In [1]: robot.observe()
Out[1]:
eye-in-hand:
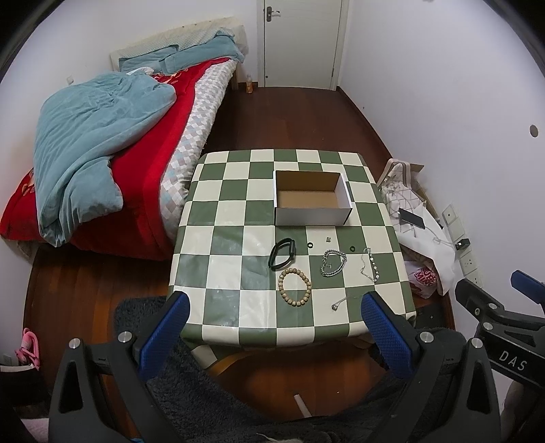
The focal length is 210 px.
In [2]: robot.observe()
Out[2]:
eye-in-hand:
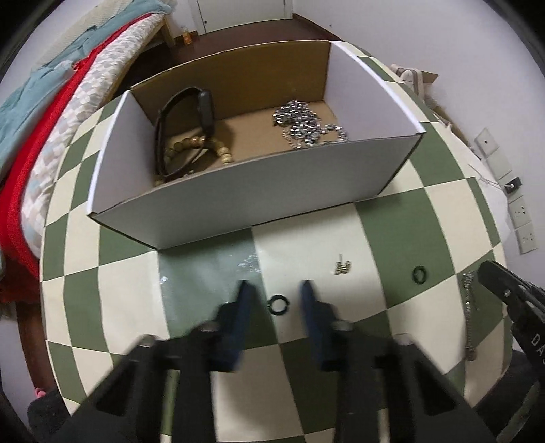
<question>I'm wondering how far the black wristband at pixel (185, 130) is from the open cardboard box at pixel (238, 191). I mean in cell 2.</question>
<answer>A straight line from the open cardboard box at pixel (238, 191) to the black wristband at pixel (185, 130) would be 13.2 centimetres long.</answer>
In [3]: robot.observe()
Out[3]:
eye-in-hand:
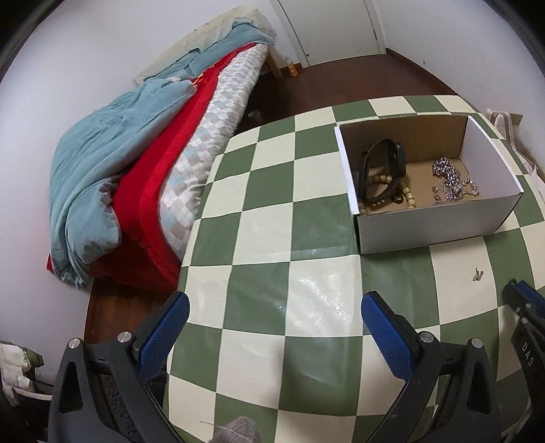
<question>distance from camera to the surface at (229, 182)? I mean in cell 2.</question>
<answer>The scene depth at the surface at (229, 182) is 8.7 centimetres.</answer>
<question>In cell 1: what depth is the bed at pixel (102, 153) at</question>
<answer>Looking through the camera, the bed at pixel (102, 153) is about 49.1 centimetres away.</answer>
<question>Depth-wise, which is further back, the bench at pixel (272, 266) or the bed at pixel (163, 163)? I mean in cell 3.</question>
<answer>Comparing how far the bench at pixel (272, 266) and the bed at pixel (163, 163) are from the camera, the farther is the bed.</answer>
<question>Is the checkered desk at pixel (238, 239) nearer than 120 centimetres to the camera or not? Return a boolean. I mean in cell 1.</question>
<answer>true</answer>
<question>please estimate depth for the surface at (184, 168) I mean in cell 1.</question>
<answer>The surface at (184, 168) has a depth from the camera of 62.9 centimetres.</answer>
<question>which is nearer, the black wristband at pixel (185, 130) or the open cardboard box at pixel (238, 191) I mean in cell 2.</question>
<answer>The nearer to the camera, of the black wristband at pixel (185, 130) and the open cardboard box at pixel (238, 191), is the open cardboard box.</answer>
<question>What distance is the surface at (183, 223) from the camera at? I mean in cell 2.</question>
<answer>Looking through the camera, the surface at (183, 223) is about 11.2 centimetres away.</answer>
